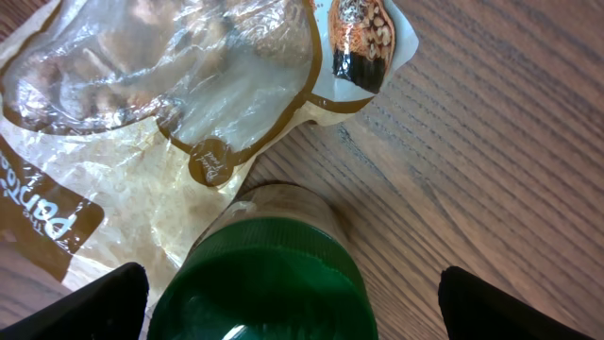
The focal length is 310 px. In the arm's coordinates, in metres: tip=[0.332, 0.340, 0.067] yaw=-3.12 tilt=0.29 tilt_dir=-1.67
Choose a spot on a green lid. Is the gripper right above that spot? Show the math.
Green lid: at (267, 283)
Spot straight below the gripper: (298, 281)
Error right in the image ~ -0.009 m
Error up in the image ~ 0.006 m
Image right, in the arm's axes = (cos(yaw), sin(yaw)) = (cos(-3.12), sin(-3.12)) = (-1.000, -0.022)
Image up, in the arm's axes = (-sin(yaw), cos(yaw)) = (0.022, -1.000)
Move = error right * image right + error up * image up = -0.009 * (-1.000, -0.022) + 0.006 * (0.022, -1.000) = (0.009, -0.006) m
Target = tip + move = (0.332, 0.340) + (0.009, -0.006) = (0.341, 0.334) m
Distance to move = sqrt(0.009**2 + (-0.006)**2) = 0.011 m
Lined up (within 0.02 m)? 0.011 < 0.02, so yes
